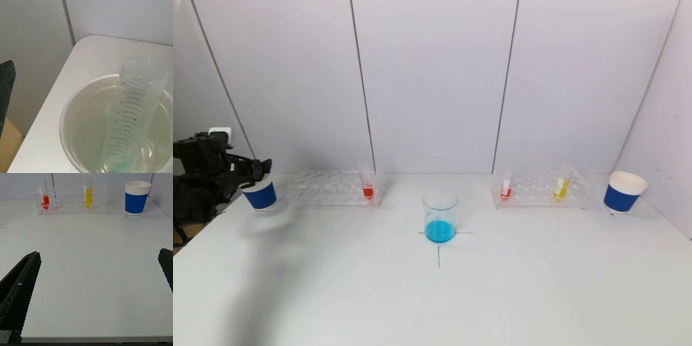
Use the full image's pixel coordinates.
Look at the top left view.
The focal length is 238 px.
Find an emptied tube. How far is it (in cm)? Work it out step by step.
Pixel: (130, 120)
Endpoints: (111, 115), (149, 124)
Apparent size = sqrt((149 - 111)^2 + (124 - 115)^2) = 39 px
Physical size ≈ 2.9 cm
Depth = focal length * physical size / apparent size = 238 * 2.9 / 39 = 17.7 cm
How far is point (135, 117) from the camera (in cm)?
17.4
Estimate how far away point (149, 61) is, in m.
0.316
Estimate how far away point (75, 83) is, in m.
0.314
